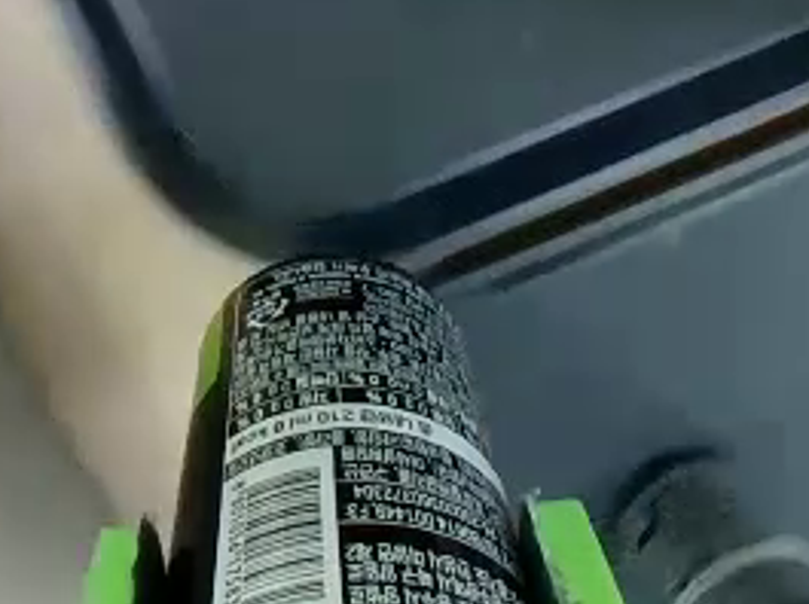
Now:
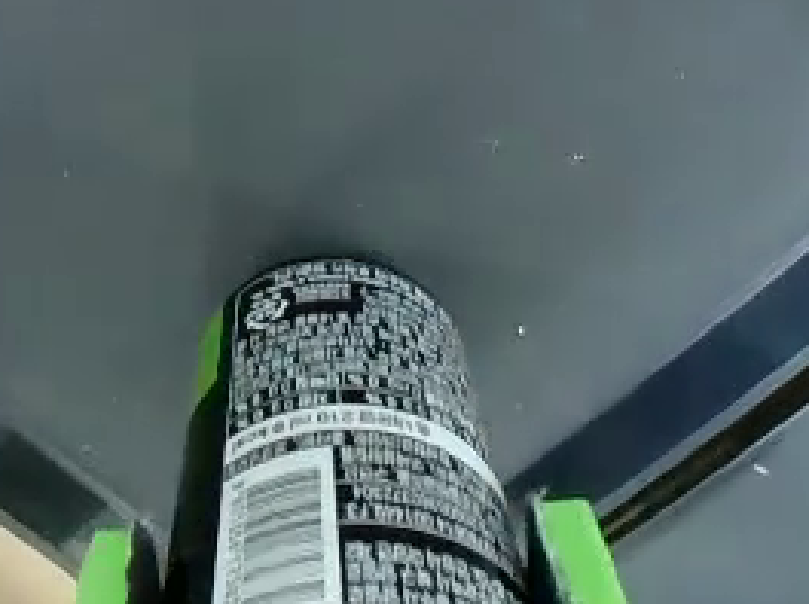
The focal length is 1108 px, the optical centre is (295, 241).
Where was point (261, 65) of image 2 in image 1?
out of view
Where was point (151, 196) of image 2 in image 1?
out of view
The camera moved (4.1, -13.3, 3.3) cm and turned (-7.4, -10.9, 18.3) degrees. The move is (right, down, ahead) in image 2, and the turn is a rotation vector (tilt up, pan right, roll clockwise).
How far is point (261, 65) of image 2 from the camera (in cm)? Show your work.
In image 1: out of view, so can't triangulate
Depth ≈ 19.8 cm
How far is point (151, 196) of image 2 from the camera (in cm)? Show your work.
In image 1: out of view, so can't triangulate
Depth ≈ 20.9 cm
